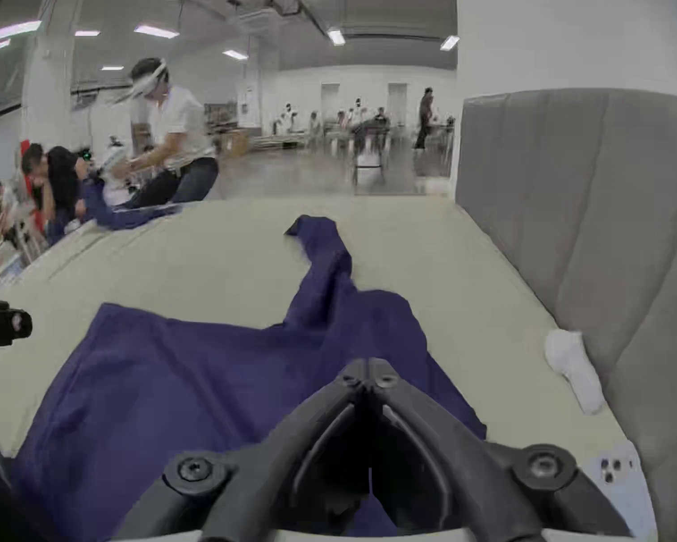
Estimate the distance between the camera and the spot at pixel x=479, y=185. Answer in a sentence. By my estimate, the spot at pixel x=479, y=185 is 62 centimeters from the camera.
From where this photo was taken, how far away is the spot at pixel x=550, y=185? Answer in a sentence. The distance between the lens and the spot at pixel x=550, y=185 is 32 centimeters.
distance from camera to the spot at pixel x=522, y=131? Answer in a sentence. The spot at pixel x=522, y=131 sits 37 centimeters from the camera.
